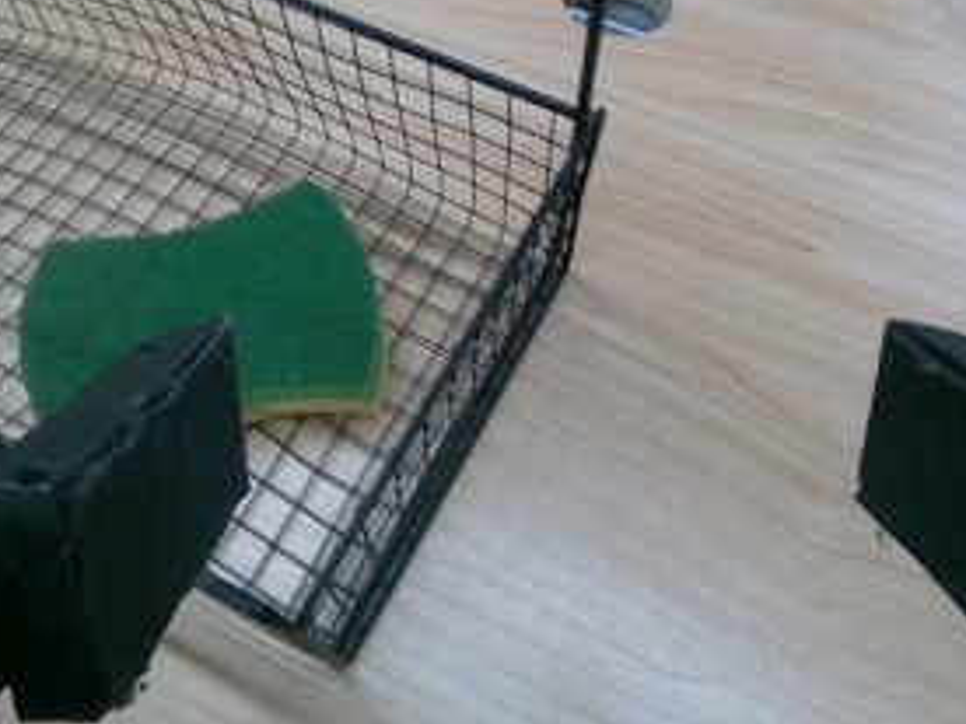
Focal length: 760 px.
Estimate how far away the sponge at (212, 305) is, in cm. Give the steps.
Actual size ≈ 10.1 cm
Opposite edges: (21, 317), (374, 295)
Apparent size = sqrt((374 - 21)^2 + (317 - 295)^2) = 354 px
Depth = focal length * actual size / apparent size = 760 * 10.1 / 354 = 21.7 cm
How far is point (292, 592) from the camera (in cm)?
20.6
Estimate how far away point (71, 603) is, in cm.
6.1
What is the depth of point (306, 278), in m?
0.225
